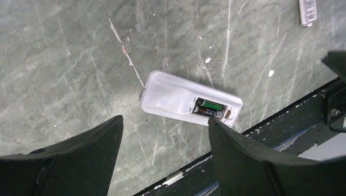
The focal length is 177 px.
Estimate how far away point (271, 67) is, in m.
0.249
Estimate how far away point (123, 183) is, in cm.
24.2
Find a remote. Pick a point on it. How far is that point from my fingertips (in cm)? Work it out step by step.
Where the fingertips would meet: pixel (165, 119), depth ≈ 14.9 cm
Remote: pixel (189, 100), depth ≈ 20.2 cm
Ahead = object depth - fingertip depth = 20.2 - 14.9 = 5.3 cm
Right of the fingertips ≈ 2.6 cm
Down from the fingertips ≈ -1.6 cm
Distance = sqrt(ahead^2 + right^2 + down^2) = sqrt(5.3^2 + 2.6^2 + (-1.6)^2) = 6.1 cm
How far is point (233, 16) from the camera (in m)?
0.206
